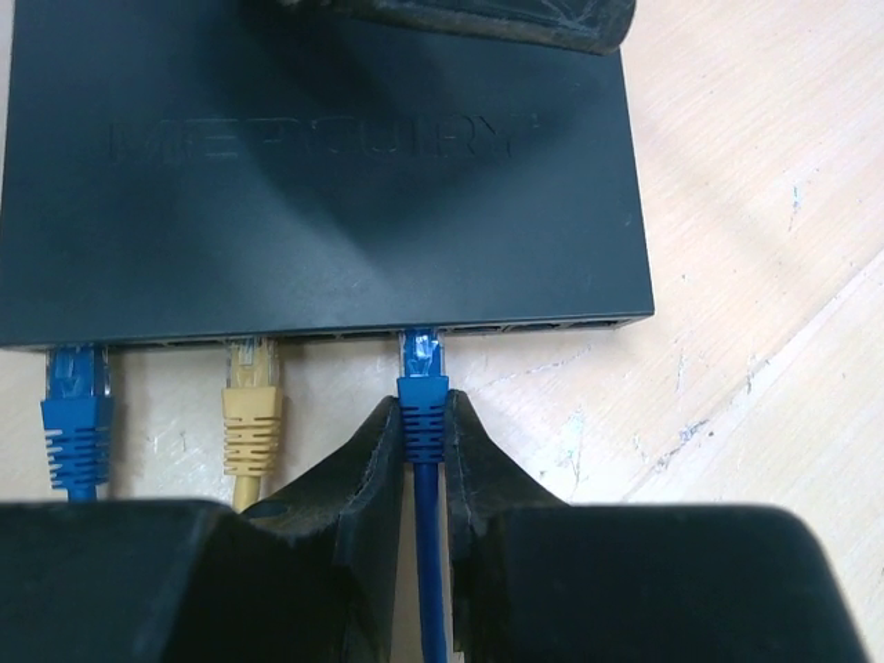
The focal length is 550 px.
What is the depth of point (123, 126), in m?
0.13
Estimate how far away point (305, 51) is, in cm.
14.0
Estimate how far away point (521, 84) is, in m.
0.15
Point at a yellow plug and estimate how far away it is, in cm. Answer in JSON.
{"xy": [253, 394], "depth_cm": 13.6}
